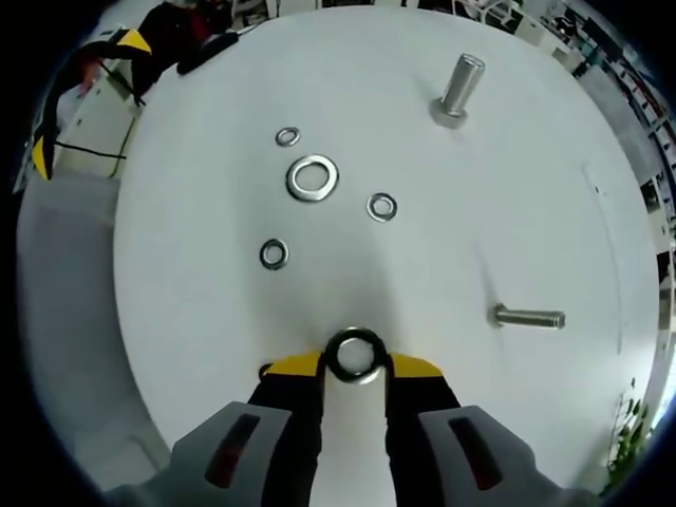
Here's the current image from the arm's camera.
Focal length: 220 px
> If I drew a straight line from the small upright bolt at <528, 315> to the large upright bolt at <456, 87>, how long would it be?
approximately 159 millimeters
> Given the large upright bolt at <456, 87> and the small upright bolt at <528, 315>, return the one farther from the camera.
the large upright bolt
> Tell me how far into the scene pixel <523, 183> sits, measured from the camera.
approximately 144 millimeters
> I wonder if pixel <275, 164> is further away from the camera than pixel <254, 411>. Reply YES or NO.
YES
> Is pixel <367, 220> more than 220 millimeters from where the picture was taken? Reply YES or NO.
NO
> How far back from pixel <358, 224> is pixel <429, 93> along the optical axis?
approximately 22 millimeters
